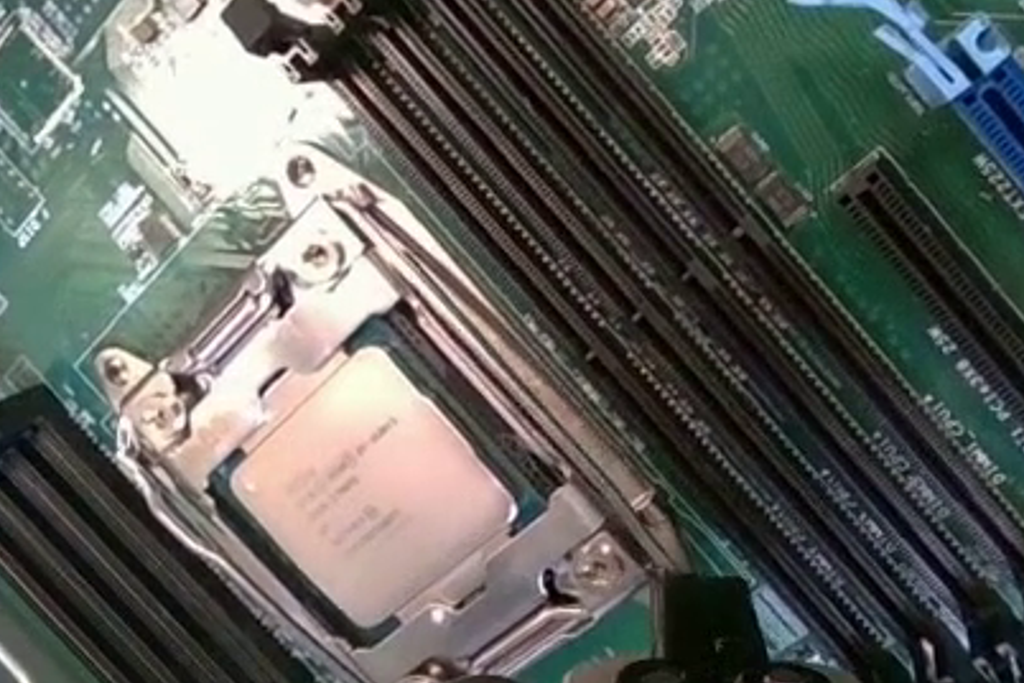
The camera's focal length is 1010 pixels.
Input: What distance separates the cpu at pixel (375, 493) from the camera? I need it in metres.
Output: It's roughly 0.173 metres from the lens.
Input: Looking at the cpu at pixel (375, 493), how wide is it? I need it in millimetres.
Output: 40 millimetres, roughly.
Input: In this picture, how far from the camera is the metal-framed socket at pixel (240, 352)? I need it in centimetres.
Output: That's 17.3 centimetres.
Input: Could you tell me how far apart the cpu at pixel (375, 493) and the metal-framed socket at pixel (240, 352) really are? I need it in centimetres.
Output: roughly 3.4 centimetres
